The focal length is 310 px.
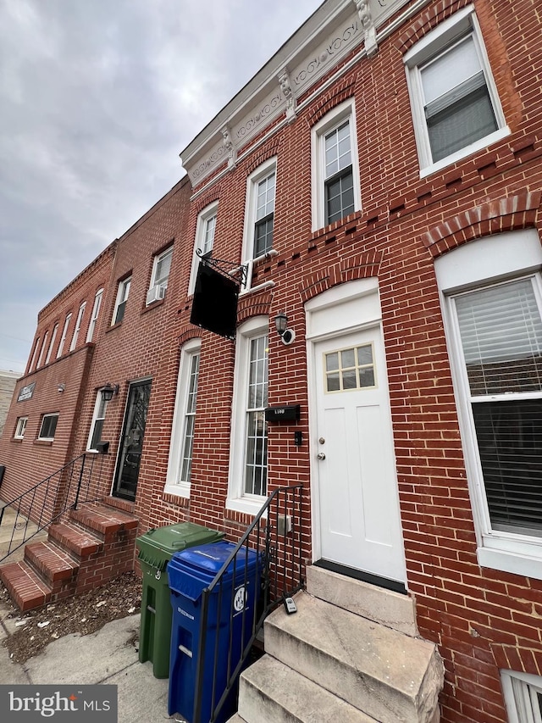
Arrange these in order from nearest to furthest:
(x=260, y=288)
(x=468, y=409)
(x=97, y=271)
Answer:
(x=468, y=409)
(x=260, y=288)
(x=97, y=271)

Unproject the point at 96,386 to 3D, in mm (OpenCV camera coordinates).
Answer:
(-4527, 661, 7941)

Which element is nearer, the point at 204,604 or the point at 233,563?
the point at 204,604

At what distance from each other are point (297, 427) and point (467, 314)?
6.79 ft

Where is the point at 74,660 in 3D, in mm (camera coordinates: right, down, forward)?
(-2008, 3048, 3113)

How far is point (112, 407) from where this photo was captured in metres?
7.06

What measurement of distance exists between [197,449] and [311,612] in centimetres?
267

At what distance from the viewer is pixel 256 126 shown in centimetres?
546

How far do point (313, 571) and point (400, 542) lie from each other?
925mm

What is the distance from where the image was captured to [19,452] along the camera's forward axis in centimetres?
1116

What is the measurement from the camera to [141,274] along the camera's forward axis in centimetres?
805

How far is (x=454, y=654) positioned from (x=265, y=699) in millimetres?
1392

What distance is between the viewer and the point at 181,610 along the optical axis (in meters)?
2.62

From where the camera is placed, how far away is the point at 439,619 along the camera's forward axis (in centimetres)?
233

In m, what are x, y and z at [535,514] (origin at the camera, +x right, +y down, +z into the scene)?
(1.95, 1.13, 2.25)

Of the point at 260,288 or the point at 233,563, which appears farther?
the point at 260,288

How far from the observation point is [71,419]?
27.0 ft

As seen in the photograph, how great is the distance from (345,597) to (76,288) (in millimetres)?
13082

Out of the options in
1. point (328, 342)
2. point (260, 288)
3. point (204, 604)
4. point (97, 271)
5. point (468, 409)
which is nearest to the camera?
point (204, 604)

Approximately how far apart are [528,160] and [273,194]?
3576 millimetres

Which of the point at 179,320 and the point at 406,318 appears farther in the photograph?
the point at 179,320

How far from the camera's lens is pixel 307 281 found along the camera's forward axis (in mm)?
3885

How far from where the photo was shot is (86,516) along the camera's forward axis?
5.49 m
